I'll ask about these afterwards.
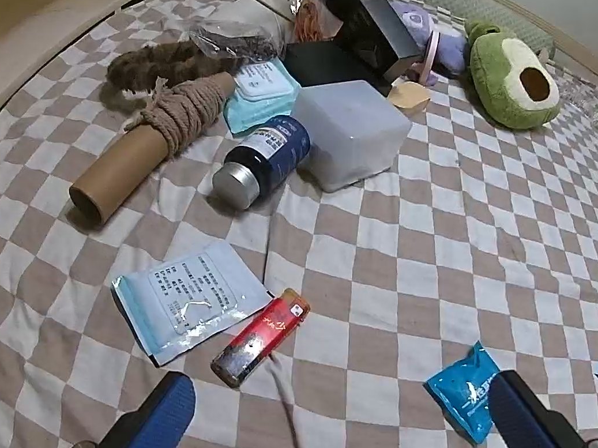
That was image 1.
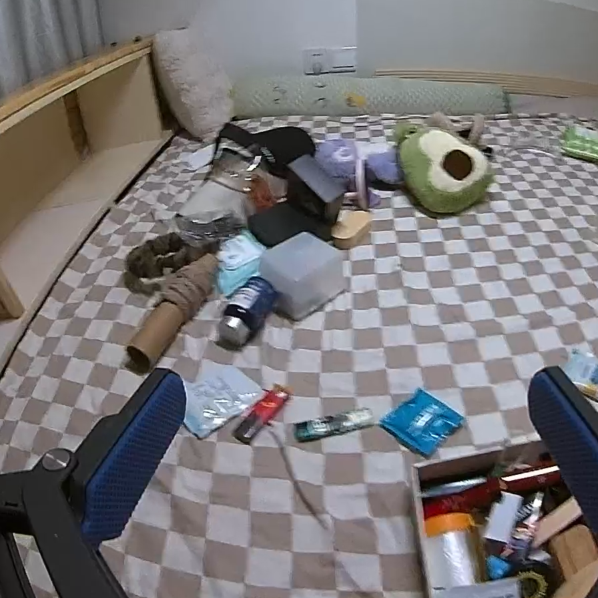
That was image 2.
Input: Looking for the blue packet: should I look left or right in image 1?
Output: Right
